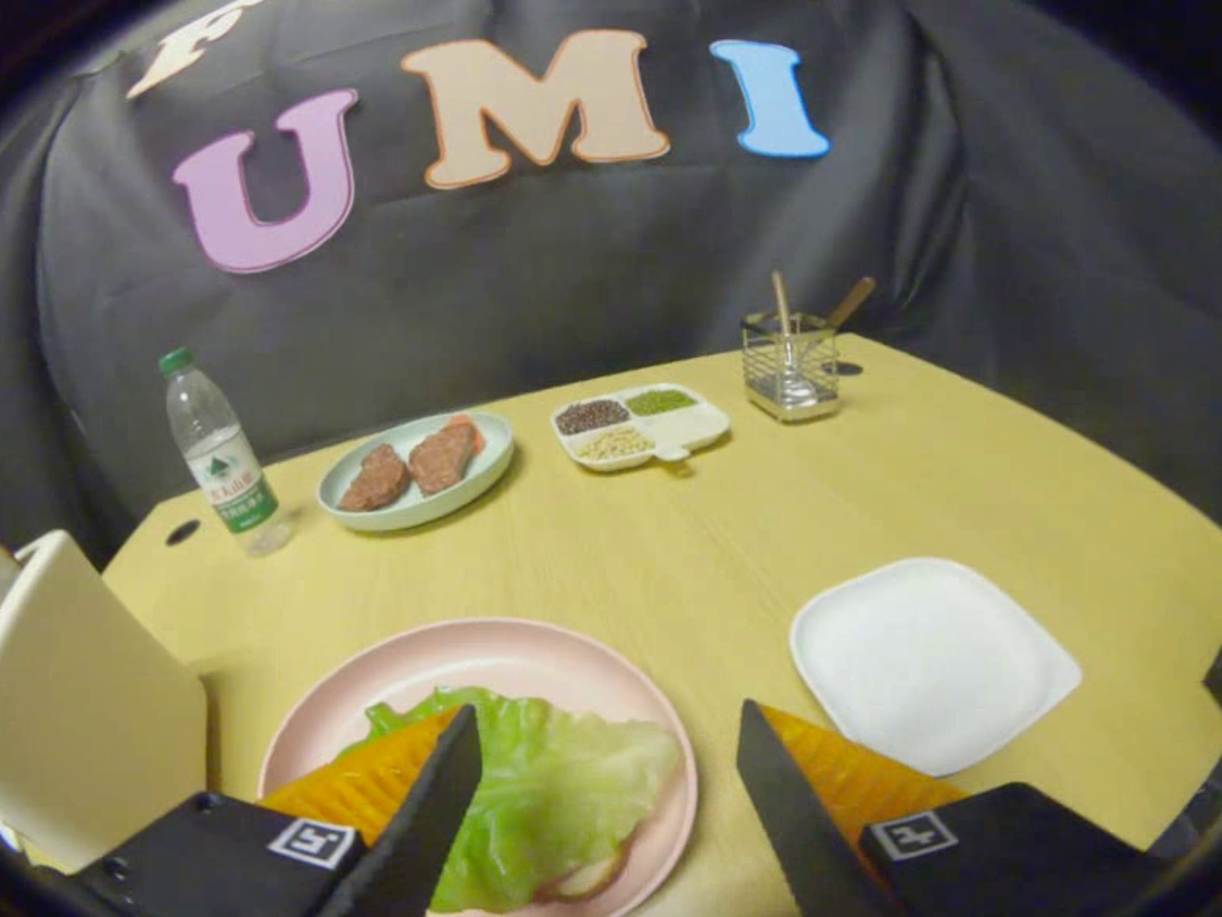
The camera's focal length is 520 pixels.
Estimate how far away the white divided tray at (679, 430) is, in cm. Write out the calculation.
Real size ≈ 17.2 cm
Opposite edges: (557, 438), (724, 413)
Size in pixels = √((724 − 557)² + (438 − 413)²) = 169 px
Depth = focal length × real size ÷ size in pixels = 520 × 17.2 ÷ 169 = 52.9 cm
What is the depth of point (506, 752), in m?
0.193
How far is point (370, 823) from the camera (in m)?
0.077
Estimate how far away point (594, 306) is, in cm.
73.8
